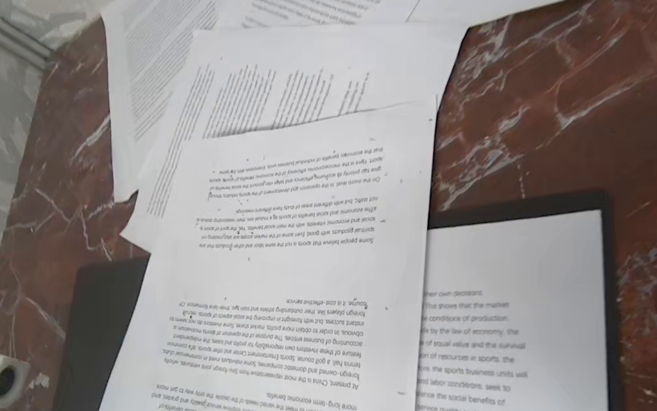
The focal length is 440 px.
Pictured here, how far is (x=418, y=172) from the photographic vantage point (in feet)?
0.899

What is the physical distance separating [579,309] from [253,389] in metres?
0.201

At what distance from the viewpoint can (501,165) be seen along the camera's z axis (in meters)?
0.247

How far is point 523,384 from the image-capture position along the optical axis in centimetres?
19.7

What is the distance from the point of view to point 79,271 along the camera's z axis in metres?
0.477

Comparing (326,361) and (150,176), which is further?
(150,176)

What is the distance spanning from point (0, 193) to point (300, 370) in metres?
0.702

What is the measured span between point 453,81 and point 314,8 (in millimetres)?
154

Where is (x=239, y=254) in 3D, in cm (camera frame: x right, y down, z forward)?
(-6.9, 3.7, 33.8)

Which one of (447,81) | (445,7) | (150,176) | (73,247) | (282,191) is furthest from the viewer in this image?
(73,247)

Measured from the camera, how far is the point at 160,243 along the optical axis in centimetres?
40.2

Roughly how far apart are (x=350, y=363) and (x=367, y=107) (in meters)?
0.163

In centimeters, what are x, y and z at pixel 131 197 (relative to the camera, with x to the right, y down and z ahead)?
(-20.5, -0.5, 46.4)

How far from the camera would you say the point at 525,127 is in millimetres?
247

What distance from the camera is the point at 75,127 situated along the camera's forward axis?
0.606 m

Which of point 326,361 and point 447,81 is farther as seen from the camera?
point 447,81

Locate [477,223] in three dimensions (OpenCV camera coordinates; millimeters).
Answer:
(80, 11, 240)

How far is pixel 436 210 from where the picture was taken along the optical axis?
260 mm

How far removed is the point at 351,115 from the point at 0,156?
2.272 feet

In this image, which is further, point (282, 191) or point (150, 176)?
point (150, 176)

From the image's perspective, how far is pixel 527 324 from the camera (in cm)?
20.6

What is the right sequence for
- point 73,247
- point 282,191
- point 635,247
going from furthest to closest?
point 73,247 > point 282,191 > point 635,247

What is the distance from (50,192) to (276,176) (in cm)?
41.0
